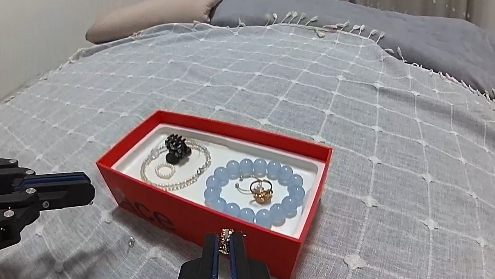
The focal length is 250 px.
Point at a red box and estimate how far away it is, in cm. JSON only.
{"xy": [188, 218], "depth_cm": 17.5}
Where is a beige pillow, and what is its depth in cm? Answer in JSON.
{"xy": [188, 3], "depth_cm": 77.9}
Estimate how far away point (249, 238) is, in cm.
15.2
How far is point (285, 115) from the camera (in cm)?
32.4
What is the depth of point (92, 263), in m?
0.190
